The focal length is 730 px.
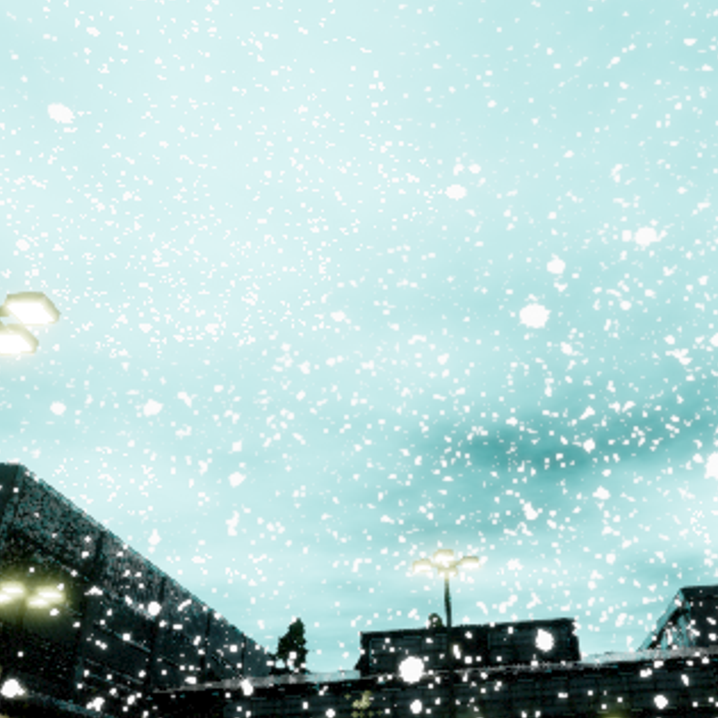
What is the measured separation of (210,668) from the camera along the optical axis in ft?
172

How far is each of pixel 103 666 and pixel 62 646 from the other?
4.11m

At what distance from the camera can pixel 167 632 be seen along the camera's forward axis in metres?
46.1

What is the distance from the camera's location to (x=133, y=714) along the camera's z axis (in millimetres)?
41379

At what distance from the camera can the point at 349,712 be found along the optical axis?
34.0 metres

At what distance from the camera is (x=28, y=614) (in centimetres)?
3308

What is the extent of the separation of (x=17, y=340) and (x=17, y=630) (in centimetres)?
1806

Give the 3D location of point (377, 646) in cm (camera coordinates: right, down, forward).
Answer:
(131, 1446, 3813)

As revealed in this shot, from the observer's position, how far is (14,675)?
3205 centimetres

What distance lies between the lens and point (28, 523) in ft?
109

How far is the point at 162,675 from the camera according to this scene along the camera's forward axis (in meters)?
45.0

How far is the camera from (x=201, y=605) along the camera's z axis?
51134mm

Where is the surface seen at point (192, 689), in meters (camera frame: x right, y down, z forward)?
(-7.34, 15.39, 36.70)

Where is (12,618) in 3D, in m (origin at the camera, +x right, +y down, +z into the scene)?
(-13.37, 10.25, 32.05)
